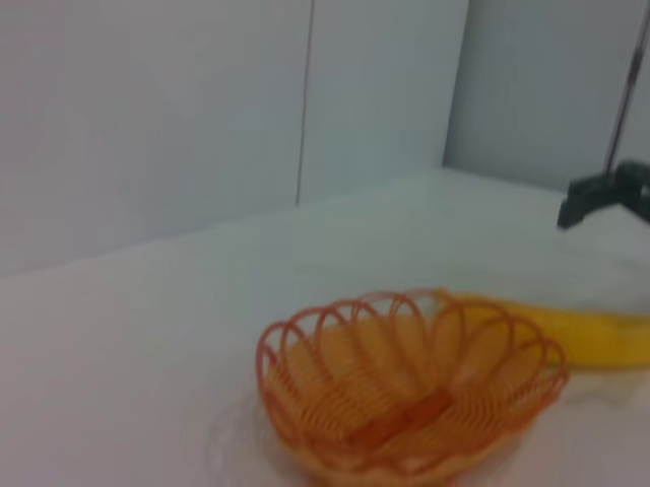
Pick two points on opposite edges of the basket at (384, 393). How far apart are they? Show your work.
Physical span ≈ 15.1 cm
Edges: (260, 396), (567, 379)
Apparent span = √((567 − 260)² + (396 − 379)²) = 307 px
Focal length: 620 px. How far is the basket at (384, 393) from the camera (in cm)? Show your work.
Distance from the camera = focal length × physical span ÷ apparent span = 620 × 15.1 ÷ 307 = 30.5 cm
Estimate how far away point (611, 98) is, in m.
0.859
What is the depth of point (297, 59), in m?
0.652
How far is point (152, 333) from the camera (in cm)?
40.6
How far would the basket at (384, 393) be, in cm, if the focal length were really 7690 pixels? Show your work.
Distance from the camera = focal length × physical span ÷ apparent span = 7690 × 15.1 ÷ 307 = 378.2 cm
